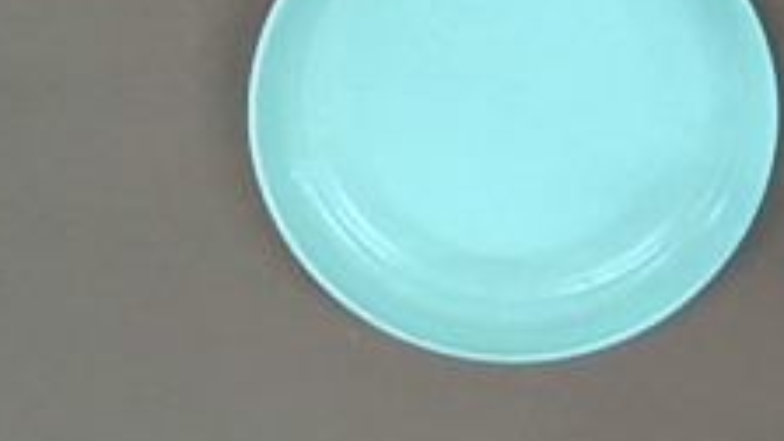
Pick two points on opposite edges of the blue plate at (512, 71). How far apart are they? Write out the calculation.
True size: about 20.2 cm
Edge pixels: (250, 112), (775, 112)
Size in the image = 775 - 250 = 525 px
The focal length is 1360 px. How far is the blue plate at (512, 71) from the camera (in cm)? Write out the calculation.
Distance from the camera = focal length * true size / size in the image = 1360 * 20.2 / 525 = 52.3 cm
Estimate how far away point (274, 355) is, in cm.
56.3
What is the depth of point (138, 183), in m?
0.541
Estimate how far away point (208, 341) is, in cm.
56.1
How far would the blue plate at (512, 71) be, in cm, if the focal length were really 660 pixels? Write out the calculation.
Distance from the camera = focal length * true size / size in the image = 660 * 20.2 / 525 = 25.4 cm
